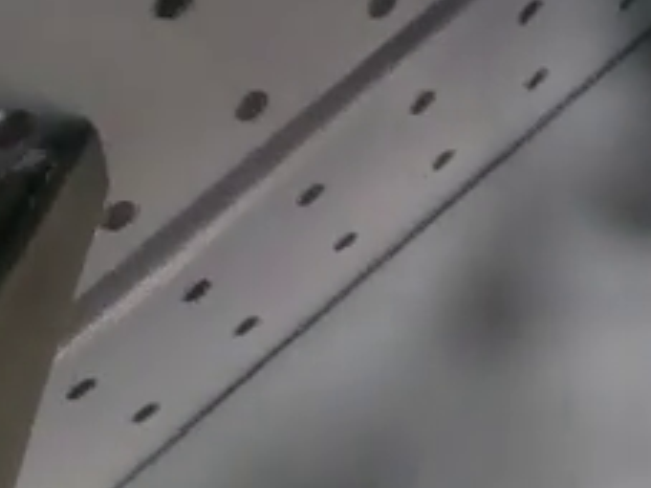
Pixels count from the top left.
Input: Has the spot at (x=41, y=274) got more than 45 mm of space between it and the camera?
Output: yes
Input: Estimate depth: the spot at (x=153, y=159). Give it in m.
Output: 0.133 m
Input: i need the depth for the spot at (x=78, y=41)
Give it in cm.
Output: 11.0 cm
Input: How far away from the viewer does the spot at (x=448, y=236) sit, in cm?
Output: 19.1 cm
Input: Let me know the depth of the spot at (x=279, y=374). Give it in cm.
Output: 18.8 cm
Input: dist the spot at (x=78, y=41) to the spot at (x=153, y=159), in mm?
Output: 26 mm
